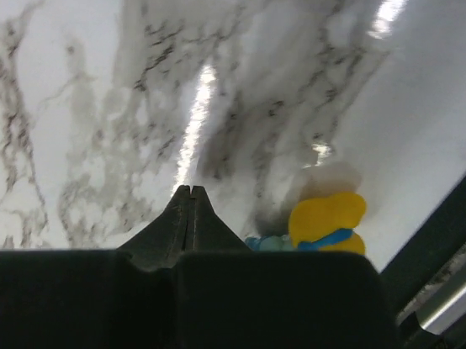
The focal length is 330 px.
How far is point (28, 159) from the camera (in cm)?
18.4
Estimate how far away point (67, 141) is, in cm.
17.1
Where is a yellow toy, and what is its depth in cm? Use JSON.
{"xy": [322, 223], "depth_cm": 13.3}
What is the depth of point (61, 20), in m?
0.142
